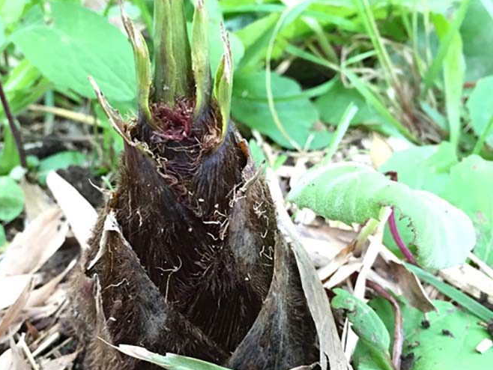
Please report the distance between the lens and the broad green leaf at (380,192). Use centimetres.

Roughly 37.7 centimetres from the viewpoint.

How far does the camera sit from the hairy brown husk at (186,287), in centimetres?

Looks like 37.5 centimetres.

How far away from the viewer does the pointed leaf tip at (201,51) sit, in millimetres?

The pointed leaf tip at (201,51) sits about 348 millimetres away.

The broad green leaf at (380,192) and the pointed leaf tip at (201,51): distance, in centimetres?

About 9.5 centimetres.

